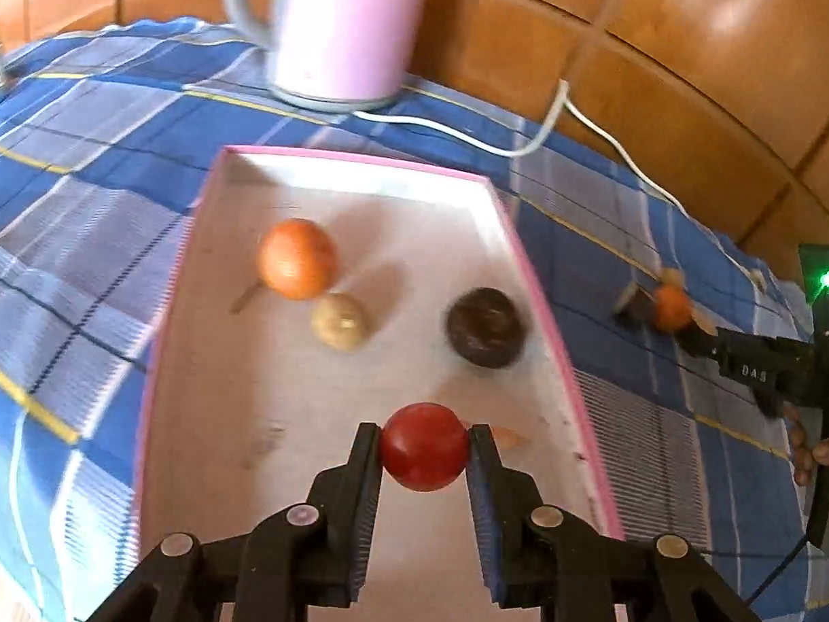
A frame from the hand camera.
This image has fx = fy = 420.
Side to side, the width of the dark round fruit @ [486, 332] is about 1.6 inches.
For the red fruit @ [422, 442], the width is 0.9 inches.
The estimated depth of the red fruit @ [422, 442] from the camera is 4.0 inches.
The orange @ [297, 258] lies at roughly 7.3 inches from the camera.
